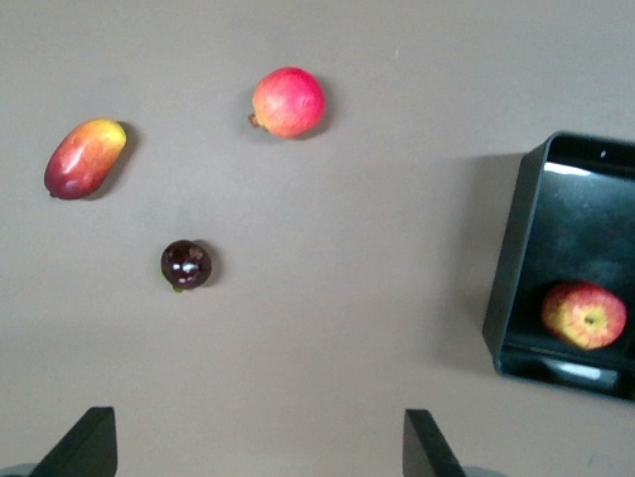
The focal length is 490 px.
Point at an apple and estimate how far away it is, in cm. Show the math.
Position in the image: (586, 316)
Opposite edges: (572, 343), (595, 284)
Span in the image = √((595 - 572)² + (343 - 284)²) = 63 px
Actual span ≈ 6.6 cm
Depth = focal length × actual span / span in the image = 490 × 6.6 / 63 = 51.3 cm
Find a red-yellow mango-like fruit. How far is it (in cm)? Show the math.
Position in the image: (82, 160)
Opposite edges: (59, 197), (107, 119)
Span in the image = √((107 - 59)² + (197 - 119)²) = 92 px
Actual span ≈ 11.4 cm
Depth = focal length × actual span / span in the image = 490 × 11.4 / 92 = 60.7 cm
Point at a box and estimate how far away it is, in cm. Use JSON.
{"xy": [597, 217], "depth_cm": 54.3}
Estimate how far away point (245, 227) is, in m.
0.610
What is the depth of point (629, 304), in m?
0.548
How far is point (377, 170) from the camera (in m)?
0.576
